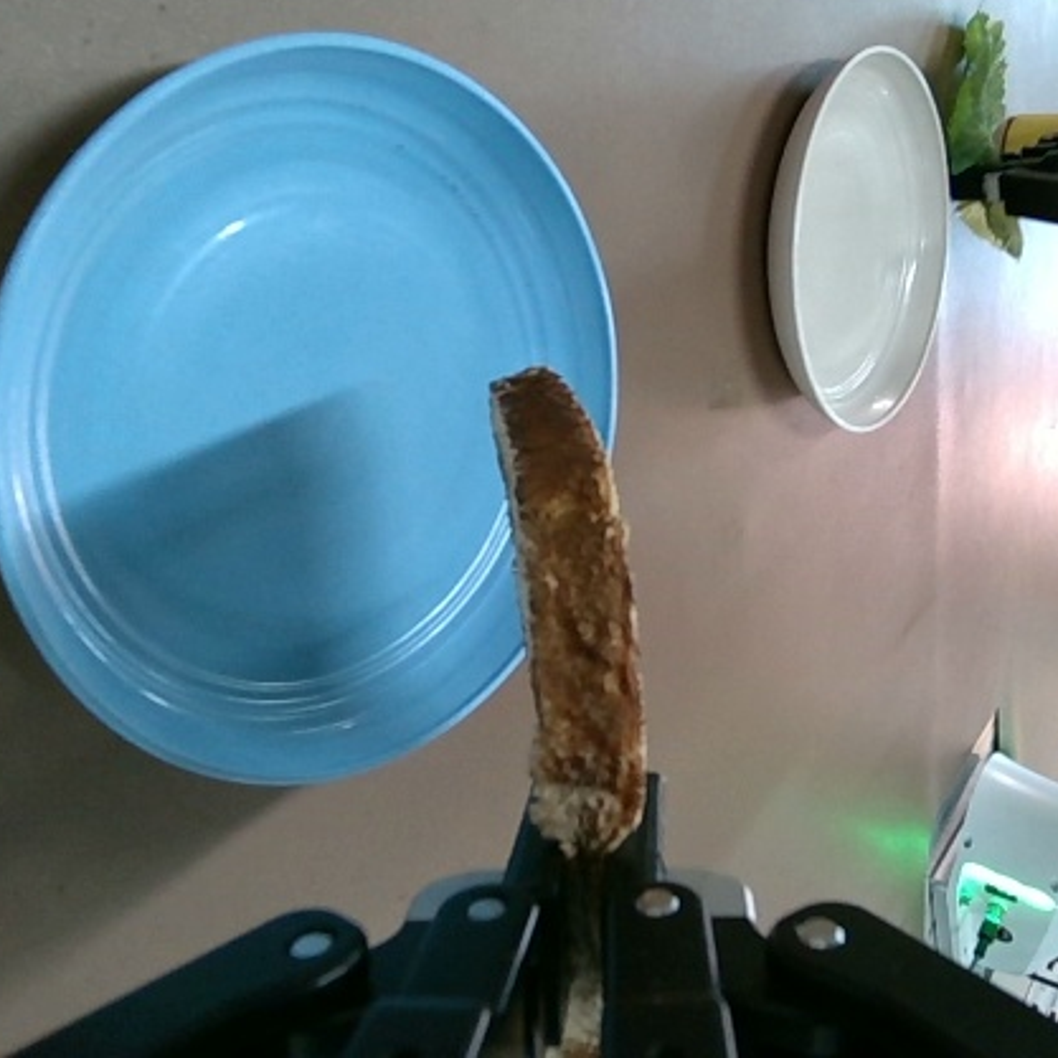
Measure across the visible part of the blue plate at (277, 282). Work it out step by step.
Physical span ≈ 19.0 cm
Edges: (147, 746), (431, 59)
Span in pixels = √((431 − 147)² + (746 − 59)²) = 743 px
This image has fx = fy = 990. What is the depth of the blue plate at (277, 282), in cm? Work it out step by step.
Depth = focal length × physical span ÷ span in pixels = 990 × 19.0 ÷ 743 = 25.3 cm
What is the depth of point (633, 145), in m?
0.386
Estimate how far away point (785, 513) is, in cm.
53.8
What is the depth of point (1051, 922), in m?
0.861
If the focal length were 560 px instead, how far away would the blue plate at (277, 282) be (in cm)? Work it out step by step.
Depth = focal length × physical span ÷ span in pixels = 560 × 19.0 ÷ 743 = 14.3 cm
